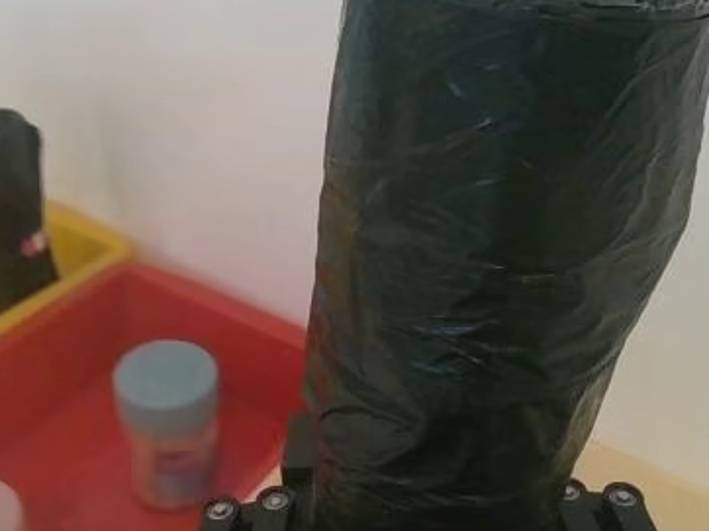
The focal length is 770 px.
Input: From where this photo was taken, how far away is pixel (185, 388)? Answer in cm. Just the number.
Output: 37.4
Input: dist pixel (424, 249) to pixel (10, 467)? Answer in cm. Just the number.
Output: 40.5
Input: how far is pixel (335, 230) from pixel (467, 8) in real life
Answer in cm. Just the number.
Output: 3.5
